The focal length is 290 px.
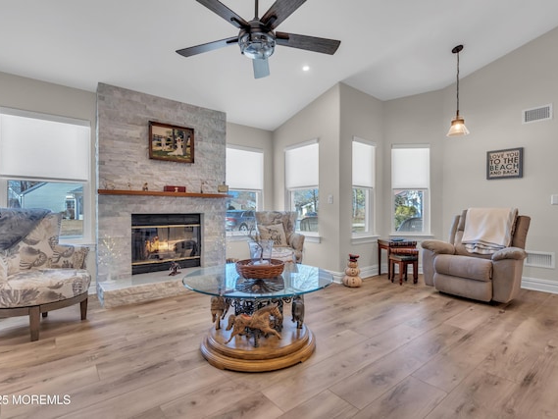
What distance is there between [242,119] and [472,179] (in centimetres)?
390

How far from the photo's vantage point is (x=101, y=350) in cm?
233

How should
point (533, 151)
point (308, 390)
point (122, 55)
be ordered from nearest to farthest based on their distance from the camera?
point (308, 390) → point (122, 55) → point (533, 151)

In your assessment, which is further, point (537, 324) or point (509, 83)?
point (509, 83)

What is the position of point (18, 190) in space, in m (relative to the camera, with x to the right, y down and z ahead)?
(-3.12, -0.22, 3.56)

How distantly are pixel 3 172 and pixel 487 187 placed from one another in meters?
6.45

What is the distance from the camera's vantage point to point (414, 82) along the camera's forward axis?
14.9ft

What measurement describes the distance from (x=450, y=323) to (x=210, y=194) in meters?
3.46

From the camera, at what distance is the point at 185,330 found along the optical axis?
8.84 feet

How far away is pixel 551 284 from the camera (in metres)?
3.80

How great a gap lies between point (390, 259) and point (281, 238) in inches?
67.8

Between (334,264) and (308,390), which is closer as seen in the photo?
(308,390)

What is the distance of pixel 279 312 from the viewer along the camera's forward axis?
7.69 feet

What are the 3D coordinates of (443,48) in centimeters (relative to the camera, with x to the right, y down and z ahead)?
(221, -215, 382)

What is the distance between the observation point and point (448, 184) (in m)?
4.77

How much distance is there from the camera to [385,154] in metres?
5.04

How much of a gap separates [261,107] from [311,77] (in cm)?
102

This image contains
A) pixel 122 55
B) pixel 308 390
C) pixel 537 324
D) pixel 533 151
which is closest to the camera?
pixel 308 390

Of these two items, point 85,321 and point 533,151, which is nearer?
point 85,321

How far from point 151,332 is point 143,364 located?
0.58 meters

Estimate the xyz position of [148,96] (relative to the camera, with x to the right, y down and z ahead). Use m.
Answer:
(-1.80, -1.56, 4.07)

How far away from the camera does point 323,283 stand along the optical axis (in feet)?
7.58

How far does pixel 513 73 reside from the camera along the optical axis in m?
4.08
